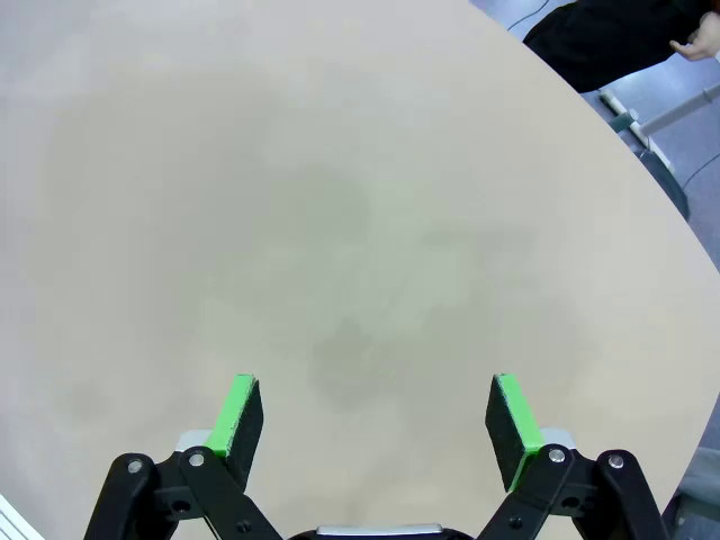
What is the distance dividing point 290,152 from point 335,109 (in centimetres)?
4.8

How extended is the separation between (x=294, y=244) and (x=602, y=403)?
27.9 cm

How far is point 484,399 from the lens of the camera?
272 millimetres

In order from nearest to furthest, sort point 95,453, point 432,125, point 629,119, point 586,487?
point 586,487 → point 95,453 → point 432,125 → point 629,119

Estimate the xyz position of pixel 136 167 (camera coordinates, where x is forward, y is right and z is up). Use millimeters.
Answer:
(249, -159, 77)

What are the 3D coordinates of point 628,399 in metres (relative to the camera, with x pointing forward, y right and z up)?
(0.296, 0.237, -0.109)

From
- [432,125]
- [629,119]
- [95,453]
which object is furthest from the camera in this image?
[629,119]

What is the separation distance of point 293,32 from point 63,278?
255mm

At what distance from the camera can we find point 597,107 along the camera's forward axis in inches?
56.88

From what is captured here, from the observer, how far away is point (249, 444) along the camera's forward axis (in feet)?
0.39

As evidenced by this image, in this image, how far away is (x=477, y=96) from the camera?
0.998 feet

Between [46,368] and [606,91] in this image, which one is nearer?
[46,368]

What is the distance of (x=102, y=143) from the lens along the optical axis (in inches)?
9.69

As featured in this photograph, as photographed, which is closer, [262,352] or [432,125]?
[262,352]

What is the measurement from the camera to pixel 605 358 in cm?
29.5

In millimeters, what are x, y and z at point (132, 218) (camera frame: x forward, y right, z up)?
(245, -156, 40)

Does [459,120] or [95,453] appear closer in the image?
[95,453]

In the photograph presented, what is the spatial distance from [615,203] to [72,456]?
49.0 centimetres

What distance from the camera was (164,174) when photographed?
25.2 centimetres

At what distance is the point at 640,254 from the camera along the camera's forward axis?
317 millimetres

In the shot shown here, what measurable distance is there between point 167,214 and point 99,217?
0.05m

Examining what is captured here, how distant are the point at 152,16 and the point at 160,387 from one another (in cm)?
30.0

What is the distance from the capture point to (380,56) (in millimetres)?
293
